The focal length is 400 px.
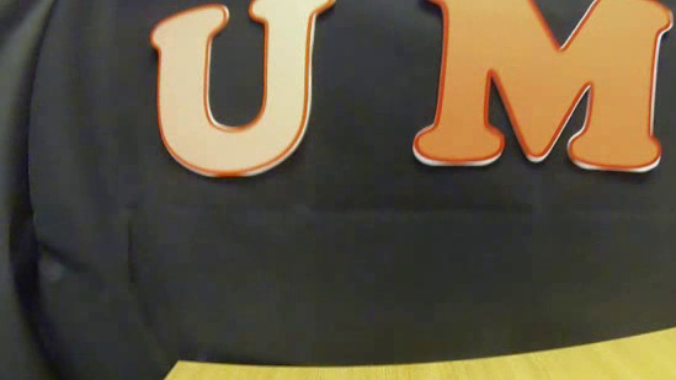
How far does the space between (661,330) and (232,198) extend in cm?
83.3

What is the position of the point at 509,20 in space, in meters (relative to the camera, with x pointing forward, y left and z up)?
(0.433, -0.196, 0.258)

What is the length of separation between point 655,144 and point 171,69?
28.91 inches

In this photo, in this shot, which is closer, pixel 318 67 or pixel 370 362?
pixel 318 67

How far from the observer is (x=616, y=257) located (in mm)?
485

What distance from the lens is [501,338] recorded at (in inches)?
22.11

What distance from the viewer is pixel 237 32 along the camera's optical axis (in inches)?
20.45

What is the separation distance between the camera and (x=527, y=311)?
53.8 centimetres

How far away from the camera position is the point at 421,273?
55.0 centimetres

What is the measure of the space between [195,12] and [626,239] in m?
0.78

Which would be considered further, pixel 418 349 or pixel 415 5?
pixel 418 349

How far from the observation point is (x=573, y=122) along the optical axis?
0.45 meters

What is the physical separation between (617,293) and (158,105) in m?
0.82

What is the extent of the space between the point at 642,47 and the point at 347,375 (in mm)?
760

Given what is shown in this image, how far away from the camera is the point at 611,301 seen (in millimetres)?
508

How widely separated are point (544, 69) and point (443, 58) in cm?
13.1

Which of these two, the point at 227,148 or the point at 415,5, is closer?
the point at 415,5

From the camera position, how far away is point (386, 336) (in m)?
0.59

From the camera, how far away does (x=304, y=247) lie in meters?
0.57

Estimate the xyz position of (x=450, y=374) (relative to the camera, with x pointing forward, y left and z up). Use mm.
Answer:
(578, -173, -355)

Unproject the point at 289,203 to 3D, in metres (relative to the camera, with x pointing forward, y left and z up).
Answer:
(0.558, 0.069, -0.020)
